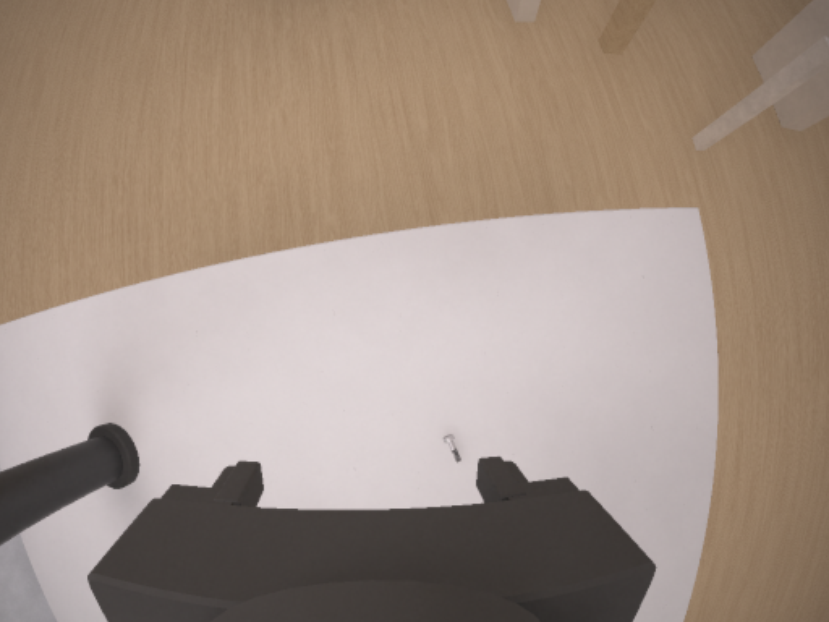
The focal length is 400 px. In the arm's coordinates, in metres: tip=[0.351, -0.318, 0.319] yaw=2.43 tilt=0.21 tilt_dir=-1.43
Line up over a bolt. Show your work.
Bolt: pixel (452, 446)
Where the gripper would land: (411, 378)
Gap right in the picture ≈ 0.041 m
Gap up in the picture ≈ -0.068 m
Picture right, in the arm's axes = (cos(yaw), sin(yaw)) = (cos(2.43), sin(2.43)) = (-0.757, 0.653)
Picture up, in the arm's axes = (-sin(yaw), cos(yaw)) = (-0.653, -0.757)
Move = gap right × picture right + gap up × picture up = 0.041 × (-0.757, 0.653) + (-0.068) × (-0.653, -0.757) = (0.013, 0.078) m
Goal = tip + move = (0.351, -0.318) + (0.013, 0.078) = (0.364, -0.240) m
Length of the move = √(0.013² + 0.078²) = 0.079 m
Lined up already (within 0.02 m)? 0.079 ≥ 0.02, so no
